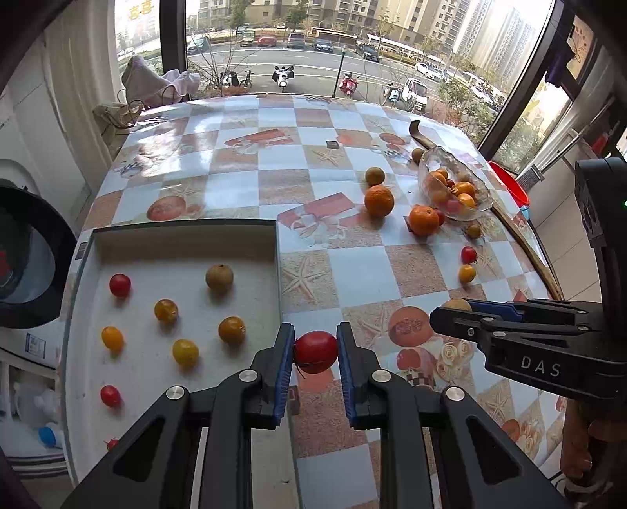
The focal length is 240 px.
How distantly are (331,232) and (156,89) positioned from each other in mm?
724

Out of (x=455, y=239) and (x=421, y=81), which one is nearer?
(x=455, y=239)

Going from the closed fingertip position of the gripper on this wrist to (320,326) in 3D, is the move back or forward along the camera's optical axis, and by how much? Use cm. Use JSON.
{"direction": "forward", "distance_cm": 7.8}

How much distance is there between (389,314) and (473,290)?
0.13 metres

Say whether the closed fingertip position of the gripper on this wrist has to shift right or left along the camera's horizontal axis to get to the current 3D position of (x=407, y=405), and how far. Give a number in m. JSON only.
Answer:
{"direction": "right", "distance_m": 0.029}

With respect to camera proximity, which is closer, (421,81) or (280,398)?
(280,398)

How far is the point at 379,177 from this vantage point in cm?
29.6

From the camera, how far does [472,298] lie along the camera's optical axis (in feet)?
0.82

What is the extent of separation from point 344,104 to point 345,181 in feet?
0.81

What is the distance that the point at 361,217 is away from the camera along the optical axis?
0.28 metres

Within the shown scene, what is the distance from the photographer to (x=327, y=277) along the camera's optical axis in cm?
23.3

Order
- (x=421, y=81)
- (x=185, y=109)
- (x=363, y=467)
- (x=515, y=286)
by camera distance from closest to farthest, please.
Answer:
(x=363, y=467) → (x=515, y=286) → (x=185, y=109) → (x=421, y=81)

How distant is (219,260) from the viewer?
8.62 inches

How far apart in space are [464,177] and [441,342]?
281 mm

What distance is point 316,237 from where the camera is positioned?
0.25 m

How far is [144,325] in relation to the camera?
17.4 centimetres

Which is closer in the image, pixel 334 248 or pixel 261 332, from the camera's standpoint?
pixel 261 332

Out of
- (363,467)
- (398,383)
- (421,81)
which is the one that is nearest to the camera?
(398,383)

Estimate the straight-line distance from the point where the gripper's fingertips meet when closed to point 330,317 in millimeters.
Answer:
85

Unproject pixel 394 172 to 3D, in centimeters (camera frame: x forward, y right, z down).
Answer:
(33.6, 12.1, -14.7)

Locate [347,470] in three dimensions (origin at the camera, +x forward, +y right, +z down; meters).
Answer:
(0.148, 0.026, 0.169)

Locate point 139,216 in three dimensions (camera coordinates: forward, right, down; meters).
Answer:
(0.231, -0.213, -0.062)

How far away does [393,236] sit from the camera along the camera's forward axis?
27.3cm

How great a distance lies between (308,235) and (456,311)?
0.17 m

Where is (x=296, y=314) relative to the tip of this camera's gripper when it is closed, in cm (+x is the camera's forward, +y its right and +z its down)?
(8.0, -1.7, 0.7)

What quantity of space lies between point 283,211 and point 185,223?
0.355 feet

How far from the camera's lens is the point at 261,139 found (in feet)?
1.07
